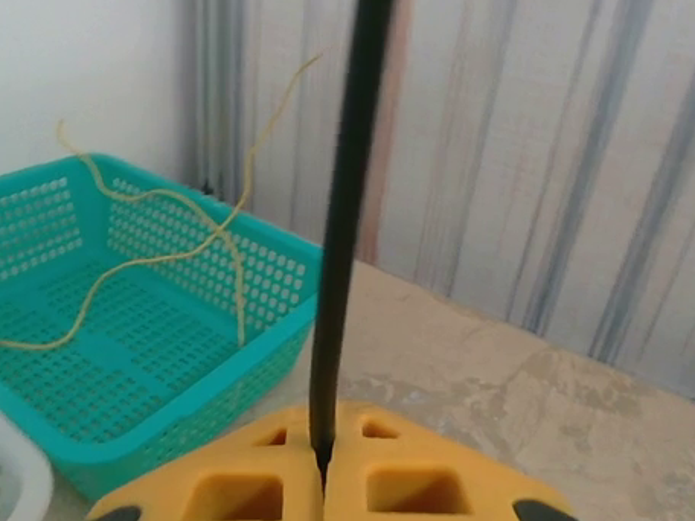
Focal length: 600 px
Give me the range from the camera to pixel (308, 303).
0.439m.

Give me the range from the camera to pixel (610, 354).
0.652m.

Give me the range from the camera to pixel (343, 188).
0.061m.

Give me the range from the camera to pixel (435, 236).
0.709m.

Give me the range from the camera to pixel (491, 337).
0.602m.

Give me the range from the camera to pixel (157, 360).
0.514m.

